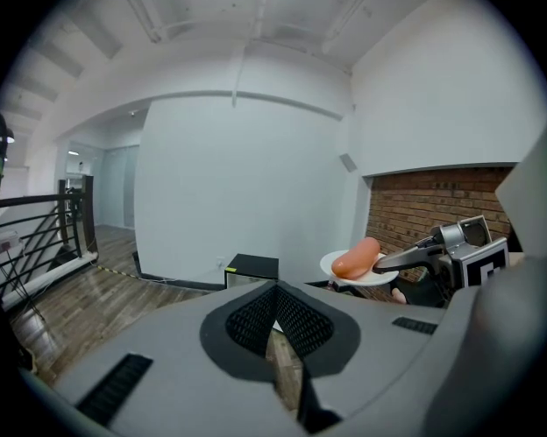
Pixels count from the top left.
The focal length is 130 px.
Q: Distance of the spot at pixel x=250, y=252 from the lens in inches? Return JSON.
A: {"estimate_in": 51.8}
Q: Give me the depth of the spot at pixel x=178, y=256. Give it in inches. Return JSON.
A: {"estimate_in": 47.1}
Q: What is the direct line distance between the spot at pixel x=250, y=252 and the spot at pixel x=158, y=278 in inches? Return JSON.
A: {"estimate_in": 45.8}
